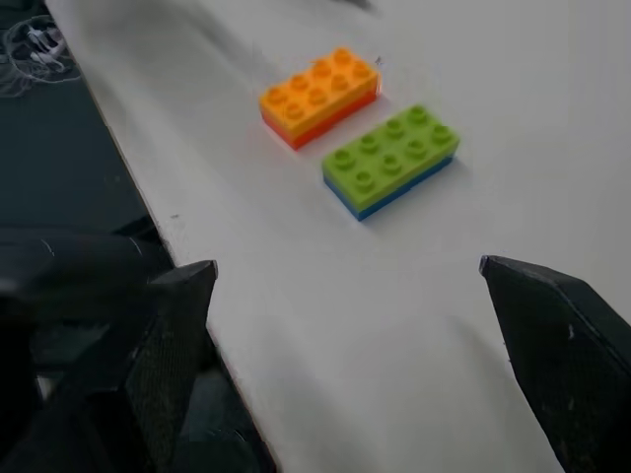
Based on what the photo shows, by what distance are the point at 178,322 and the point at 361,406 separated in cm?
9.7

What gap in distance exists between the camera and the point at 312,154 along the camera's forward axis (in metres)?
0.214

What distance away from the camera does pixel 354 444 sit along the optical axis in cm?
14.2

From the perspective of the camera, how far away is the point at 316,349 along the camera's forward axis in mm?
161

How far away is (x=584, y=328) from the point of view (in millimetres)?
65

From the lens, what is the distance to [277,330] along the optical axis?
0.543 feet

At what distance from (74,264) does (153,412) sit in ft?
1.077

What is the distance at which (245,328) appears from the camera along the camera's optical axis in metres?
0.167

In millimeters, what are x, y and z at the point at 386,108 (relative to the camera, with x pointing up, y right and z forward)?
(76, 46, 226)

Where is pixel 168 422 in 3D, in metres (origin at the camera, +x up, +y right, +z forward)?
(-0.034, -0.026, 0.069)

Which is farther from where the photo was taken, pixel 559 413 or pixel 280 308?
pixel 280 308

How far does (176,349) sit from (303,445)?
0.091 metres

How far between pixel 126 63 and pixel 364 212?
0.643 feet

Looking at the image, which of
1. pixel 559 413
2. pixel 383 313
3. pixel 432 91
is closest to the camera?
pixel 559 413

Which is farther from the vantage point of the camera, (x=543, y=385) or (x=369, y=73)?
(x=369, y=73)

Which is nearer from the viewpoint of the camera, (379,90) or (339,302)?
(339,302)

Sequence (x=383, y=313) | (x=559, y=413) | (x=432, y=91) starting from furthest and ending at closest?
(x=432, y=91)
(x=383, y=313)
(x=559, y=413)

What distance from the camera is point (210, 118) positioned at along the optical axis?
0.230 meters

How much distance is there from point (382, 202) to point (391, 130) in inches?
1.44

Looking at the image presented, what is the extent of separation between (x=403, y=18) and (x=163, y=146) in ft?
0.604

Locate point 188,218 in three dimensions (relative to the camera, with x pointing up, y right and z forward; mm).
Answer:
(10, -62, 198)

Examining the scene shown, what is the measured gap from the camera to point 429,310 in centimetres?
16.4

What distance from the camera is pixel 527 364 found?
0.265ft
